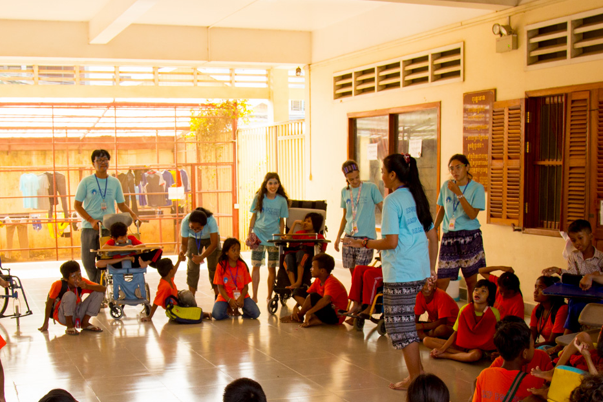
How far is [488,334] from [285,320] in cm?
260

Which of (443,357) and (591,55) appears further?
(591,55)

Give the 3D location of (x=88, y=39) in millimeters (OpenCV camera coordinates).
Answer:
(-3085, -2317, 11730)

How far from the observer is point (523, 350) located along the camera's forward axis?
4281 mm

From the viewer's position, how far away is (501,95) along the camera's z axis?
342 inches

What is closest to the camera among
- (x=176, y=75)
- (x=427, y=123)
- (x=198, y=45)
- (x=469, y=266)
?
(x=469, y=266)

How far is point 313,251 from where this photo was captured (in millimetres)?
8915

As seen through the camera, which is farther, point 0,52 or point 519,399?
point 0,52

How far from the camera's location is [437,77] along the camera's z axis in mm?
9732

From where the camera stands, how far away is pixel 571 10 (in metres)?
7.90

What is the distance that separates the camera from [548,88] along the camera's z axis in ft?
26.6

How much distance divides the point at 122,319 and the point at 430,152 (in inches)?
167

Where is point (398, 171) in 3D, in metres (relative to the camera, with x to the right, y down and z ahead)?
(0.62, -0.18, 5.33)

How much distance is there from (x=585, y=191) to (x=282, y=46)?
622 centimetres

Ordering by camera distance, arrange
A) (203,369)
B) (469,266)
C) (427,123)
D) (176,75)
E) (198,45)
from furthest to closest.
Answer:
(176,75), (198,45), (427,123), (469,266), (203,369)

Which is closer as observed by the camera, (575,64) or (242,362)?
(242,362)

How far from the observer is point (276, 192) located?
924 centimetres

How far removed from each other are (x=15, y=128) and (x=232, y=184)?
4284mm

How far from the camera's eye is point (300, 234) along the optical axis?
343 inches

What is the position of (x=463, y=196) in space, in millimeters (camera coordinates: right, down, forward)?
(1455, -34, 7417)

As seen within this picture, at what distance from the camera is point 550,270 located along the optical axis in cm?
641

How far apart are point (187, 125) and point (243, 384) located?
45.4 feet

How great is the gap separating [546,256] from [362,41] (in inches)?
173
